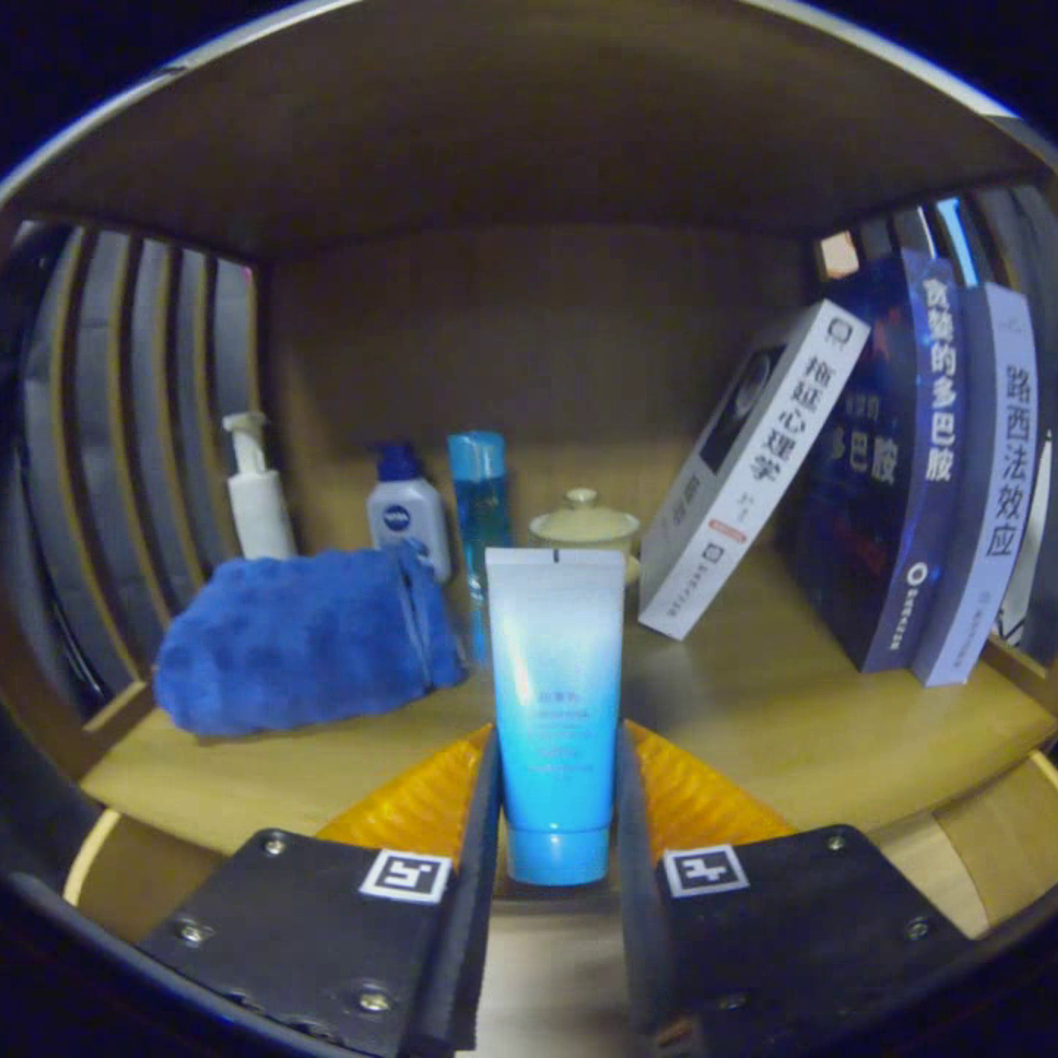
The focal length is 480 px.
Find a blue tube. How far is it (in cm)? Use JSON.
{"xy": [554, 706], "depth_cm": 12.3}
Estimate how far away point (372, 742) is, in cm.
20.2
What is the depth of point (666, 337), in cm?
38.0
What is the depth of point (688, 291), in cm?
36.5
